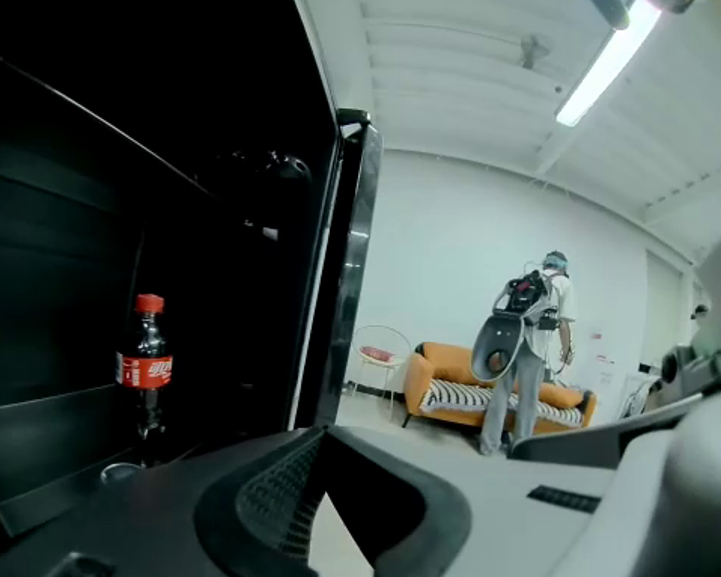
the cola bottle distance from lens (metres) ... 0.15
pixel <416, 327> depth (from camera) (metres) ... 2.24
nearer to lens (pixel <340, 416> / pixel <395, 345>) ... pixel <340, 416>
